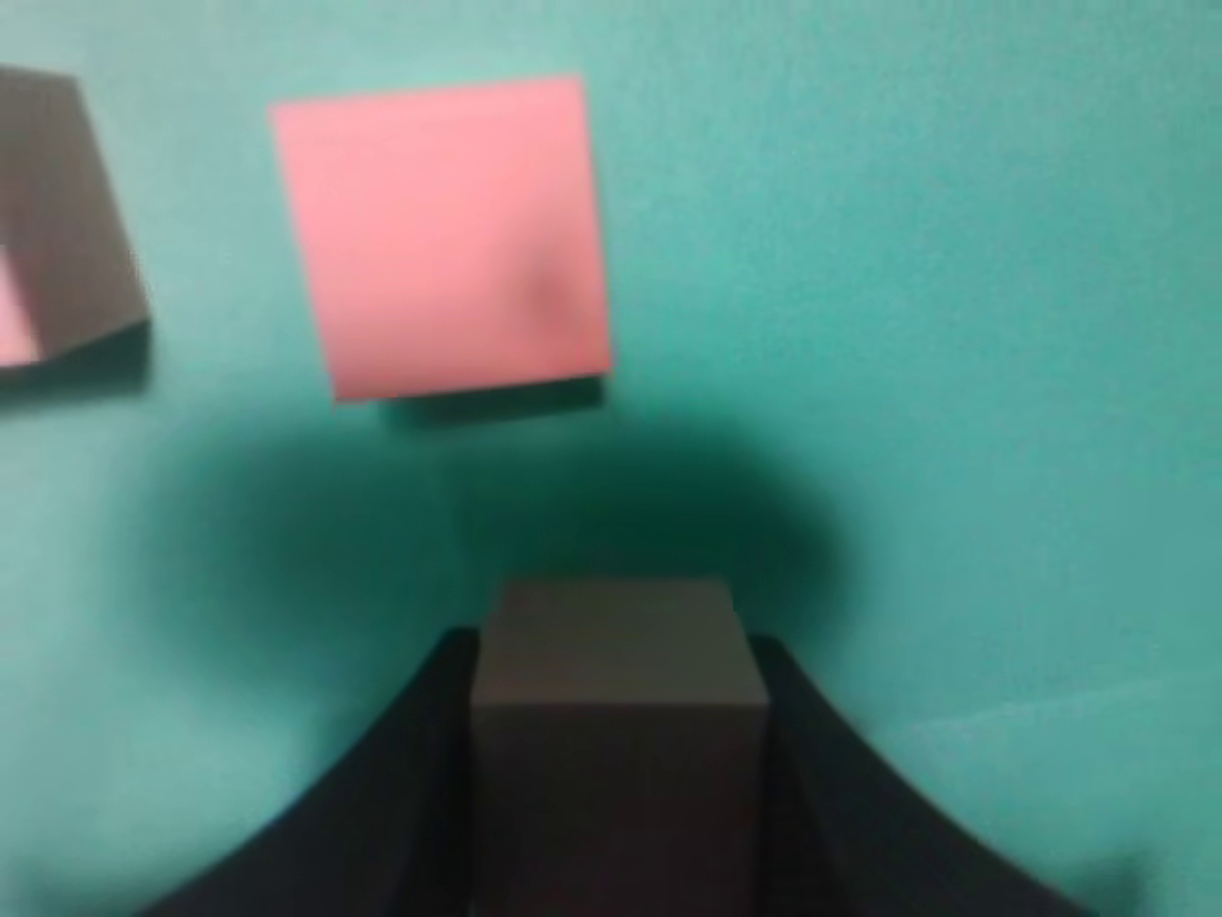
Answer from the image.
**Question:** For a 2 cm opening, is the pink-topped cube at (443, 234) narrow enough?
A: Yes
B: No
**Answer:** B

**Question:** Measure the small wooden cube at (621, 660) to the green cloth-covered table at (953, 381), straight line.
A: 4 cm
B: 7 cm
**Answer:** B

